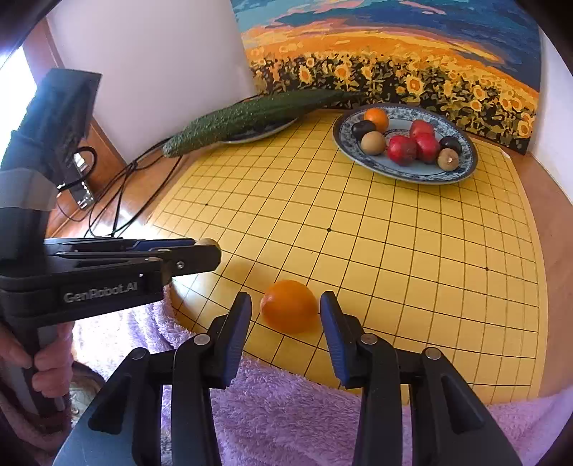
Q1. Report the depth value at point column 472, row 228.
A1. about 143 millimeters

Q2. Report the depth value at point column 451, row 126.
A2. about 200 millimeters

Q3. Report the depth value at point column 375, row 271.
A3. about 150 millimeters

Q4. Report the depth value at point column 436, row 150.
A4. about 168 millimeters

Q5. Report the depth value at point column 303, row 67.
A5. about 272 millimeters

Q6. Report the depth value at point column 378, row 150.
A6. about 200 millimeters

